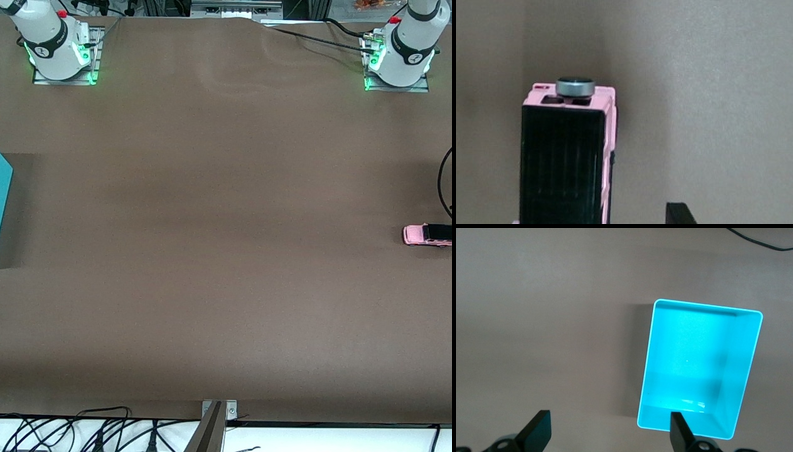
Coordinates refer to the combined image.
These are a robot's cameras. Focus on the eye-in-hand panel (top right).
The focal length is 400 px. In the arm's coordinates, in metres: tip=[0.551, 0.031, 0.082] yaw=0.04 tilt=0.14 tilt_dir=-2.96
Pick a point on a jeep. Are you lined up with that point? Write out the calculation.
Jeep: at (565, 187)
Going straight down, the gripper lands at: (563, 176)
Gap right in the image ≈ 0.001 m
Gap up in the image ≈ -0.006 m
Image right, in the arm's axes = (cos(yaw), sin(yaw)) = (cos(0.04), sin(0.04)) = (0.999, 0.040)
Image up, in the arm's axes = (-sin(yaw), cos(yaw)) = (-0.040, 0.999)
Move = gap right × image right + gap up × image up = 0.001 × (0.999, 0.040) + (-0.006) × (-0.040, 0.999) = (0.001, -0.006) m
Target = tip + move = (0.551, 0.031) + (0.001, -0.006) = (0.552, 0.025) m
Distance to move = √(0.001² + (-0.006)²) = 0.006 m
Lined up (within 0.02 m)? 0.006 < 0.02, so yes
